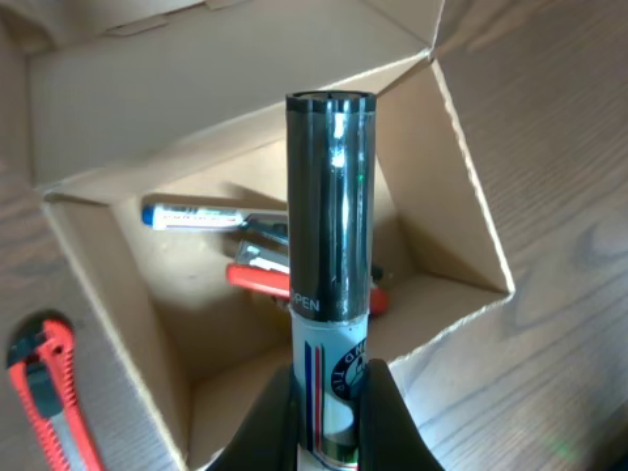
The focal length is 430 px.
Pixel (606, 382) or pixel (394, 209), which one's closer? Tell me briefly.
Pixel (394, 209).
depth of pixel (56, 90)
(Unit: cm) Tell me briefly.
21.9cm.
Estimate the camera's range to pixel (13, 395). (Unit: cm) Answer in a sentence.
That's 26.0cm.
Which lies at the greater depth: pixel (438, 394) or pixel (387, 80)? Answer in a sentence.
It's pixel (438, 394).
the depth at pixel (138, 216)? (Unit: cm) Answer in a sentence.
It's about 27.4cm away.
